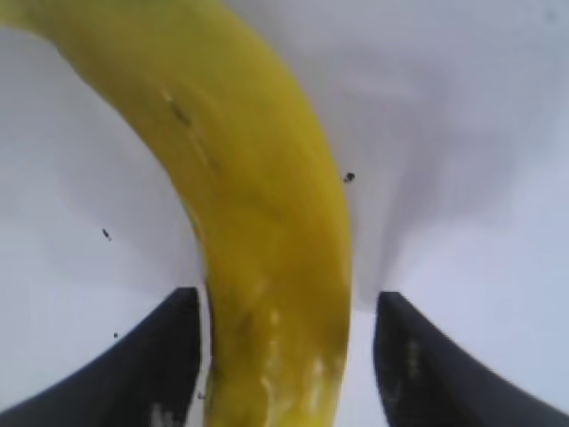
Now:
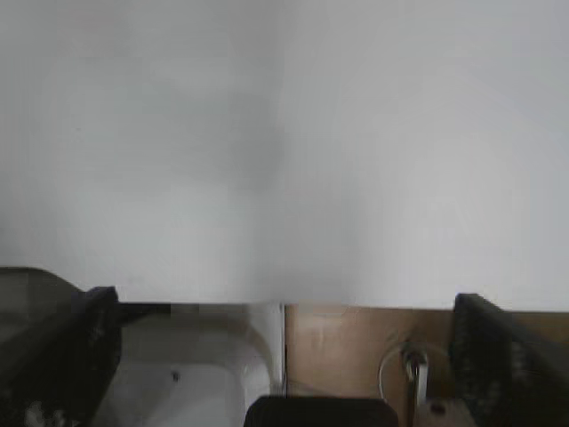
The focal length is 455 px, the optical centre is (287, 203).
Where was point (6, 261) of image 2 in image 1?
out of view
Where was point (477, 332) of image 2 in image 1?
on the gripper
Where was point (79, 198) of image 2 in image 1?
out of view
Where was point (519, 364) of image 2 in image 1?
on the gripper
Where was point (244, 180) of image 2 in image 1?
out of view
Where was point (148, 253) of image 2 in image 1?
out of view
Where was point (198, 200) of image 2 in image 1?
out of view
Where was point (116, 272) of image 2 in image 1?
out of view
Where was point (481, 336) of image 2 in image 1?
on the gripper
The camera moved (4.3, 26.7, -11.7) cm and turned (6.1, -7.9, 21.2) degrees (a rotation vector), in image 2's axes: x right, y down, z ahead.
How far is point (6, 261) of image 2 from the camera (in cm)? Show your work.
In image 1: out of view, so can't triangulate
Estimated depth ≈ 29.2 cm
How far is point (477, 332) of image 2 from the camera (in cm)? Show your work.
In image 1: it moves with the camera, so can't triangulate
Estimated depth ≈ 10.7 cm
